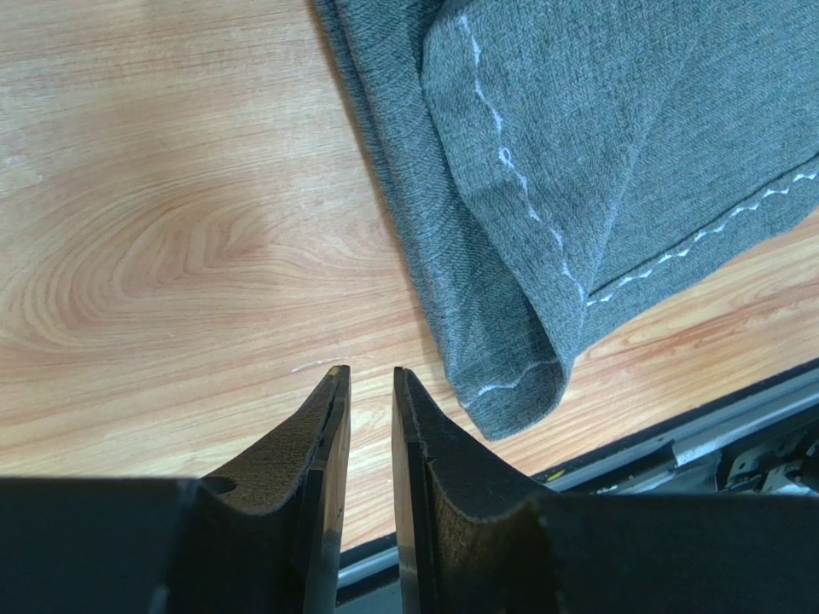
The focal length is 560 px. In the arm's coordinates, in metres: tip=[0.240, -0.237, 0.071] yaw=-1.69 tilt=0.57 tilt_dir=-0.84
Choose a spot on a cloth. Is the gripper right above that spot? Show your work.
Cloth: at (610, 137)
Spot straight below the gripper: (303, 290)
Offset right in the picture ≈ 0.122 m
Offset up in the picture ≈ 0.049 m
Picture right, in the arm's axes = (cos(yaw), sin(yaw)) = (cos(-1.69), sin(-1.69)) = (-0.119, -0.993)
Picture up, in the arm's axes = (-sin(yaw), cos(yaw)) = (0.993, -0.119)
Move = offset right × picture right + offset up × picture up = 0.122 × (-0.119, -0.993) + 0.049 × (0.993, -0.119) = (0.034, -0.127) m
Target = tip + move = (0.240, -0.237) + (0.034, -0.127) = (0.274, -0.364) m
Length of the move = √(0.034² + (-0.127)²) = 0.131 m
Lined up (within 0.02 m)? 0.131 ≥ 0.02, so no
